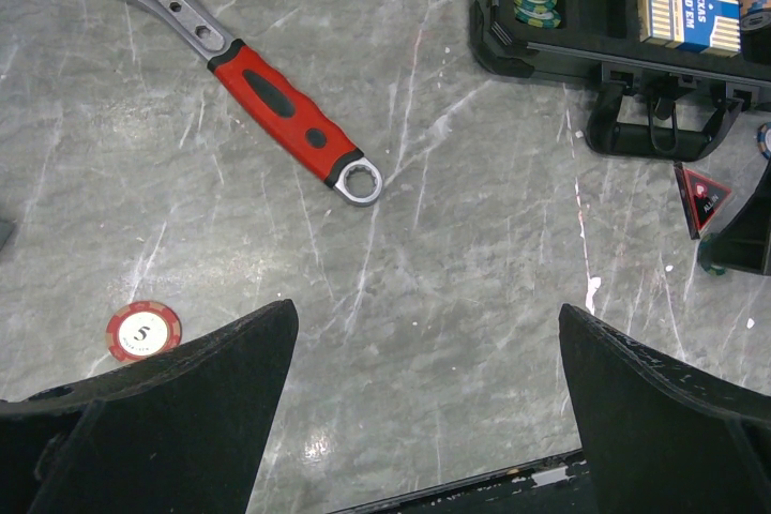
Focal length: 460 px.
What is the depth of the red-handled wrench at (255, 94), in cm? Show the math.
Physical size: about 3.2 cm
Opposite edges: (244, 107), (276, 72)
Size in the image = sqrt((276 - 244)^2 + (107 - 72)^2) = 47 px
Depth = focal length * physical size / size in the image = 460 * 3.2 / 47 = 31.3 cm
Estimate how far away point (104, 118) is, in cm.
28.1
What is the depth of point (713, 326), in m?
0.416
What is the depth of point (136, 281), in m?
0.281
